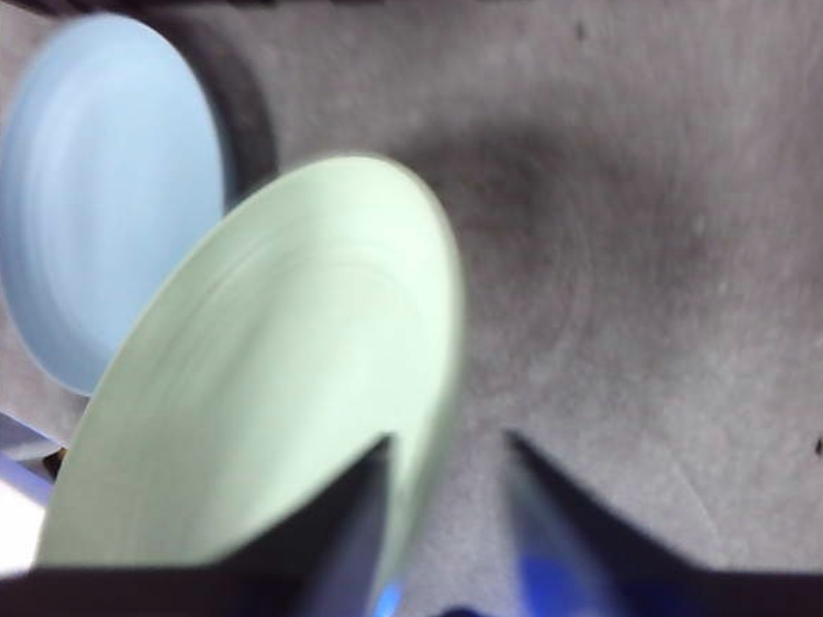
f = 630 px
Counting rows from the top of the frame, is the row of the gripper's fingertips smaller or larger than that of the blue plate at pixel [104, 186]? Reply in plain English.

The row number is larger for the gripper's fingertips.

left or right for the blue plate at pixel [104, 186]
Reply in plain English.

Hmm, left.

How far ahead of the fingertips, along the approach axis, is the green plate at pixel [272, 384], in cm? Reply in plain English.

Something like 10 cm.

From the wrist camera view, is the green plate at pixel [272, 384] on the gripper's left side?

Yes

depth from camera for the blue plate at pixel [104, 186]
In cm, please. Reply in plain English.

37 cm or so.

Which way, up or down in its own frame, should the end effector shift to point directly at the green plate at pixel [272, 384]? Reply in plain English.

Shift down.

